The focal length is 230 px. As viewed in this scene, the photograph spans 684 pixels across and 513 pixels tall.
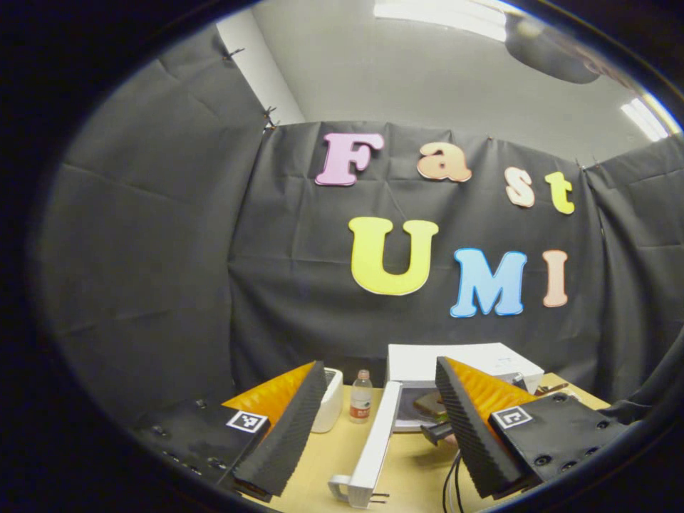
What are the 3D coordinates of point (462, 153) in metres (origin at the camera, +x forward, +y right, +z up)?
(0.914, 0.575, 0.596)

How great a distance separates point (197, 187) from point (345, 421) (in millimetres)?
1028

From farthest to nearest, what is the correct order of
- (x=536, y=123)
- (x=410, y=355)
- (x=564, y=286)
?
1. (x=536, y=123)
2. (x=564, y=286)
3. (x=410, y=355)

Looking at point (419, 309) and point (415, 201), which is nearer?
point (419, 309)

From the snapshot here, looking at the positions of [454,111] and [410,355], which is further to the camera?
[454,111]

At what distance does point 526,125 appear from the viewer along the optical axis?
145.5cm

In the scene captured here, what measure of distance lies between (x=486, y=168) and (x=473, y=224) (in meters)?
0.377

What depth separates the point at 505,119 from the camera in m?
1.549

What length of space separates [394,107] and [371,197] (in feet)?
6.507

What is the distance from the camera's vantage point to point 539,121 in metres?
1.310

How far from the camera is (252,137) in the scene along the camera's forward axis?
94.8 centimetres

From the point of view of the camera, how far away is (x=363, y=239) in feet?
2.857

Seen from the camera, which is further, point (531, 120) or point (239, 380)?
point (531, 120)

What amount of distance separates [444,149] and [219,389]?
63.37 inches

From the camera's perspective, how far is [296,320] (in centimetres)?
81.2

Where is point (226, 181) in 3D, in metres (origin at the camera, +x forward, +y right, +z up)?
(0.830, -0.502, 0.355)

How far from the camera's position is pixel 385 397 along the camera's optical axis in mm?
374

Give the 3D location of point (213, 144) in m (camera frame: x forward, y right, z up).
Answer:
(0.719, -0.551, 0.513)

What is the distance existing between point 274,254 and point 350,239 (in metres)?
0.311

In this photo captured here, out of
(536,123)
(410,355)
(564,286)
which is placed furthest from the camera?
(536,123)

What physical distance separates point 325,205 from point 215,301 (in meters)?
0.626

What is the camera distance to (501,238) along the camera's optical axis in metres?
0.808

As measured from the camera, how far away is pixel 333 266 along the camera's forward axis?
2.816 feet
